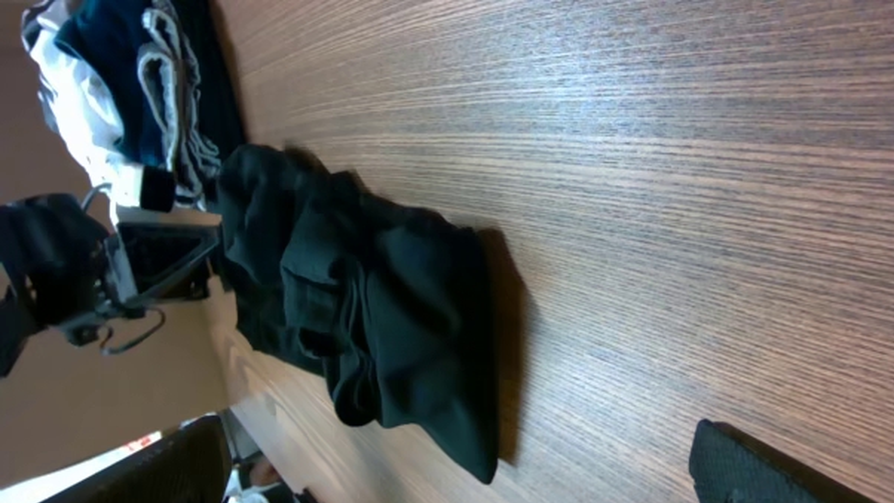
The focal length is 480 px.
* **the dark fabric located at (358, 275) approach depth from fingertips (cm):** 17
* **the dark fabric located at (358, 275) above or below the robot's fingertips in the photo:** above
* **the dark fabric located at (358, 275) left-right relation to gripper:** left
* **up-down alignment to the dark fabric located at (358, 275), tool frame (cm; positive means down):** 4
